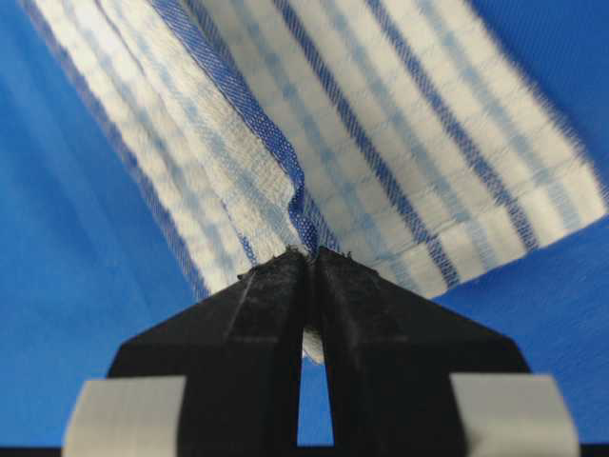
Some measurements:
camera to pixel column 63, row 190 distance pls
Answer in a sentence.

The depth is 24.3 centimeters.

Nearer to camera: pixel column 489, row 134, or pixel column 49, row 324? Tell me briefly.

Looks like pixel column 489, row 134.

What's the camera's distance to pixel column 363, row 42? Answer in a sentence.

The camera is 20.9 centimeters from pixel column 363, row 42.

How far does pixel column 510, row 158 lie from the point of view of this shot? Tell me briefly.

19.7 centimeters from the camera.

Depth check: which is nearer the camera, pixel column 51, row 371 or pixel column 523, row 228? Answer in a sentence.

It's pixel column 523, row 228.

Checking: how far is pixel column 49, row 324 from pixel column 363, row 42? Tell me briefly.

Looks like 16.3 centimeters.

